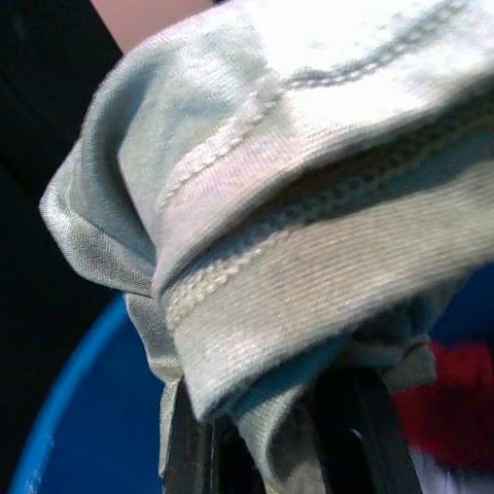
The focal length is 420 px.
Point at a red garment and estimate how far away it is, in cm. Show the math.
Position in the image: (456, 417)
Endpoints: (469, 469), (483, 344)
Span in the image = sqrt((483 - 469)^2 + (469 - 344)^2) = 126 px
True span: about 7.1 cm
Distance from the camera = focal length * true span / span in the image = 420 * 7.1 / 126 = 23.7 cm
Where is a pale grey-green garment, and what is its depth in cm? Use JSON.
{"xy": [289, 174], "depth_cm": 5.4}
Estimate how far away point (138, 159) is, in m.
0.07
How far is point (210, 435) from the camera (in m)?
0.07
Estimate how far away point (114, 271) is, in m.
0.10
